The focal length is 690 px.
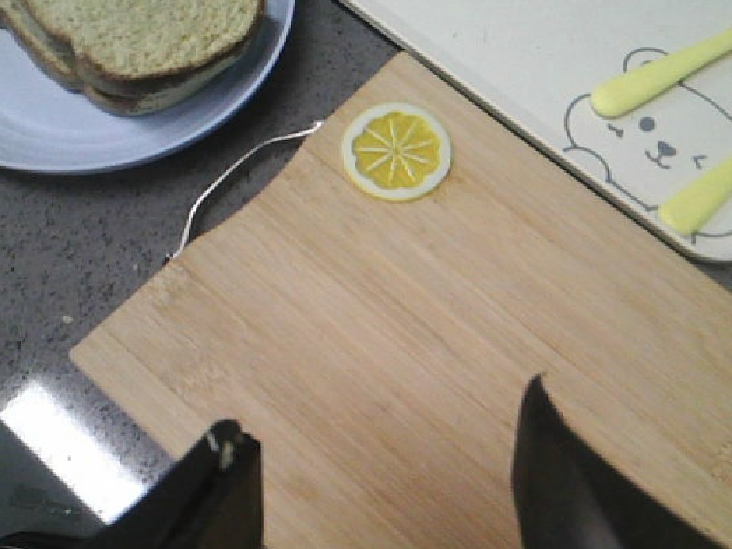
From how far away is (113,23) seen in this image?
335 millimetres

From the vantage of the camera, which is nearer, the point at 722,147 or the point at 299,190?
the point at 299,190

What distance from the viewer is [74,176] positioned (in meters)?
0.366

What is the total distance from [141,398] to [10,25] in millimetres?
219

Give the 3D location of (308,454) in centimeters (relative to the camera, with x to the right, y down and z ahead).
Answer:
(-2.6, 8.0, 30.5)

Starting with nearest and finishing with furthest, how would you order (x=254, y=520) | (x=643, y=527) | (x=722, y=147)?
(x=643, y=527) → (x=254, y=520) → (x=722, y=147)

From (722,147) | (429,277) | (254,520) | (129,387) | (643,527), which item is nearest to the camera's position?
(643,527)

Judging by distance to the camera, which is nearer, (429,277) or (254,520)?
(254,520)

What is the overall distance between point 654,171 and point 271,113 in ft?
0.706

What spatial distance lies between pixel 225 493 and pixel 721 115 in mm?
399

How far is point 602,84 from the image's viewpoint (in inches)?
15.53

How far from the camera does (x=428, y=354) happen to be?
324mm

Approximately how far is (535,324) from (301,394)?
4.62 inches

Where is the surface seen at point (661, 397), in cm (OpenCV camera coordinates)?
(13.9, 5.8, 32.4)

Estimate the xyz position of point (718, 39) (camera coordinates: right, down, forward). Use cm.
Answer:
(20.8, -13.8, 40.8)

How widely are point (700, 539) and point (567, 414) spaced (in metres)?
0.253

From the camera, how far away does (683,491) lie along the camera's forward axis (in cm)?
30.9

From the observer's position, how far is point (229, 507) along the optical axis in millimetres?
96

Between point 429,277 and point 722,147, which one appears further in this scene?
point 722,147

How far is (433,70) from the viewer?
391 millimetres

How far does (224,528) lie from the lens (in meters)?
0.094

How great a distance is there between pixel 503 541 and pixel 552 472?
22.4 centimetres

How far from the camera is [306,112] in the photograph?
387mm
